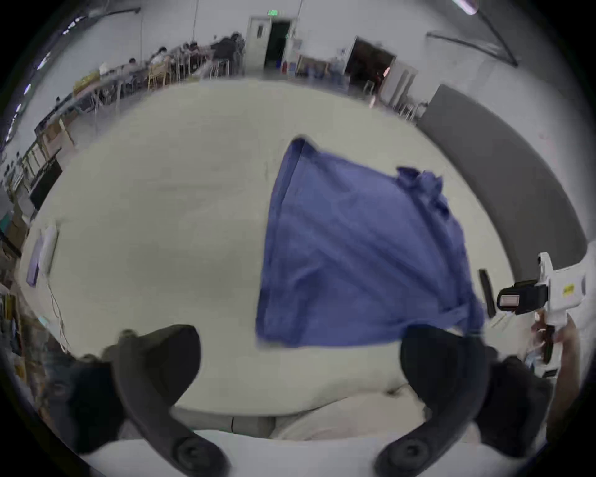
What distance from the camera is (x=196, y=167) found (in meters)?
0.31

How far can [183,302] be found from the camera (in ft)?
0.61

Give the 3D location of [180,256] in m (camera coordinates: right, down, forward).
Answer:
(-0.167, 0.025, 0.214)

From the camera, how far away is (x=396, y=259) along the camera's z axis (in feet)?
0.97

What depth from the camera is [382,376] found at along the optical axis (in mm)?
185

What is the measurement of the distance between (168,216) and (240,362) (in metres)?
0.24

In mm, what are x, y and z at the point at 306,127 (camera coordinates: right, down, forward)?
(28, -365, 505)

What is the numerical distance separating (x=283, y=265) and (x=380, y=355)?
0.20m

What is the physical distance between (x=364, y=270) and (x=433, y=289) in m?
0.18

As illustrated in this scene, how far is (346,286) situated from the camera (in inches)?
9.59

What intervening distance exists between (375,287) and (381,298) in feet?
0.07

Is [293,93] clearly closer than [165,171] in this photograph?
No

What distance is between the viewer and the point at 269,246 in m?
0.25

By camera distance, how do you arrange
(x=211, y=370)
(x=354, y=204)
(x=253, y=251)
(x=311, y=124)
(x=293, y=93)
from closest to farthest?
(x=211, y=370), (x=253, y=251), (x=354, y=204), (x=311, y=124), (x=293, y=93)

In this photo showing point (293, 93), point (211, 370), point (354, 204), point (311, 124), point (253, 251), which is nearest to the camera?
point (211, 370)

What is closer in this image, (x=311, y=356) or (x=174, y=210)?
(x=311, y=356)

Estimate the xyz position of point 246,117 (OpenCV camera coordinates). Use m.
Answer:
(-0.169, -0.400, 0.476)

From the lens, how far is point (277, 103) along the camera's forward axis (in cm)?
61.7

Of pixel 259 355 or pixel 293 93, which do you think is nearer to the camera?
pixel 259 355

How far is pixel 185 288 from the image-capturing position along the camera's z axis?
0.641ft

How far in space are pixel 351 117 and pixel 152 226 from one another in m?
0.90

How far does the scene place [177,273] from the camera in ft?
0.66

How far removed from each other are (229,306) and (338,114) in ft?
2.91
